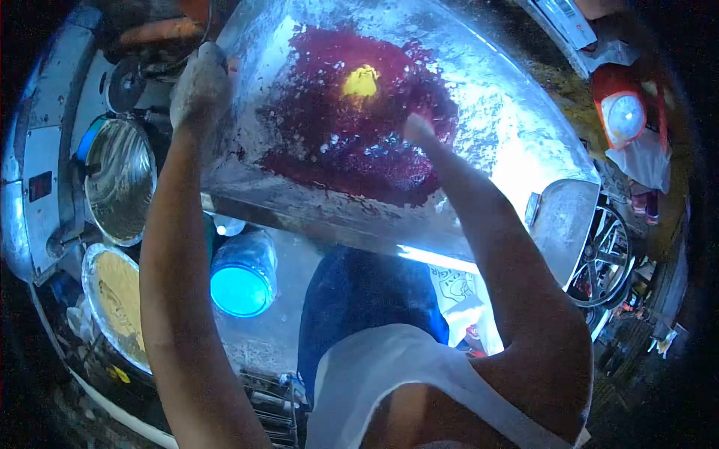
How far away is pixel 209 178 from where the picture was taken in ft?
1.118

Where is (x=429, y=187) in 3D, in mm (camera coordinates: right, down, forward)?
(218, -111, 598)

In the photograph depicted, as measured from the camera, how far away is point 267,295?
919 mm

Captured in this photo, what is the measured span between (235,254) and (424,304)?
29.66 inches

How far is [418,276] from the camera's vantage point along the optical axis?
549mm

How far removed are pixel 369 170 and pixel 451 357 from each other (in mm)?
463

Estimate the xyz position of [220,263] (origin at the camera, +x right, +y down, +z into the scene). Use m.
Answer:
(-0.533, 0.146, 0.832)

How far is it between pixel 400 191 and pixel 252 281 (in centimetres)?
68.5

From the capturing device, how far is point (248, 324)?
1250 mm

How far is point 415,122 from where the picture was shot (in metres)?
0.507

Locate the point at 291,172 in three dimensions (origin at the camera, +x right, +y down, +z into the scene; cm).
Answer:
(-13.6, -13.1, 51.9)

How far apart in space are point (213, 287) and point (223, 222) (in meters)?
0.285

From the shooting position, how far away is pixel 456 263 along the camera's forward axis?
1.216 ft

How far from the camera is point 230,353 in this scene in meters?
1.281

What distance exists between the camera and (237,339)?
49.54 inches

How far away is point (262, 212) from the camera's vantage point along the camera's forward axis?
313 mm
